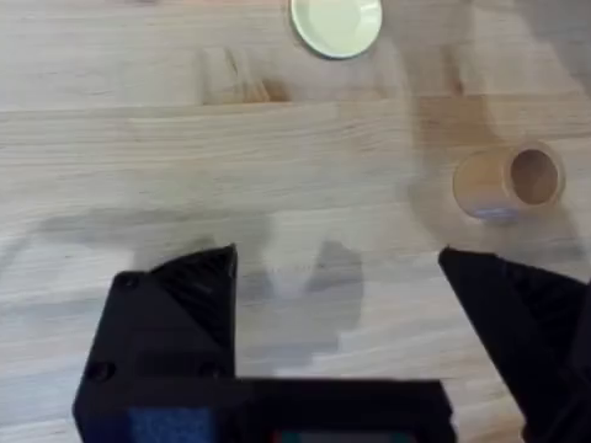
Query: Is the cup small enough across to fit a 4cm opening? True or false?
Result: false
